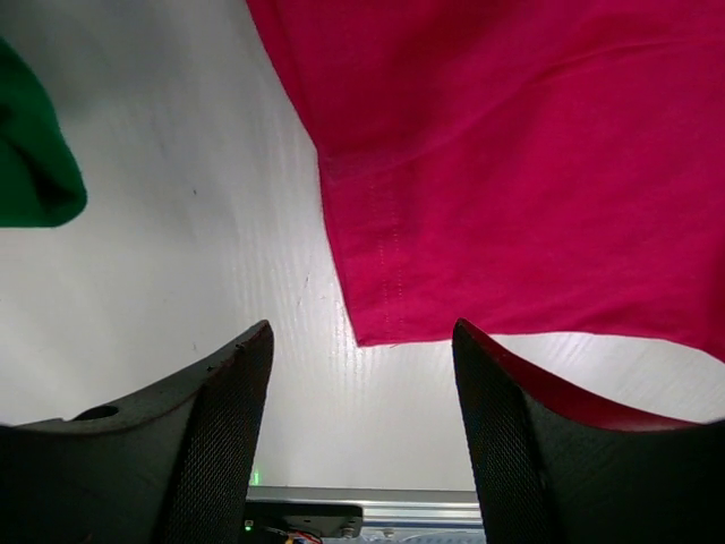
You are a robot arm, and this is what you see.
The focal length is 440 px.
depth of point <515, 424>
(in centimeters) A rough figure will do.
Close to 9 cm.
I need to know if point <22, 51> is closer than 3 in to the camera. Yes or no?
No
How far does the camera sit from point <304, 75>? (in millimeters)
Maybe 117 mm.
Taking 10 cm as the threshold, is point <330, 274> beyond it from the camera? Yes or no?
Yes
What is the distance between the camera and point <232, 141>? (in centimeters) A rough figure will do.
Point <232, 141> sits about 14 cm away.
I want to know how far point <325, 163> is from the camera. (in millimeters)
Its depth is about 138 mm.
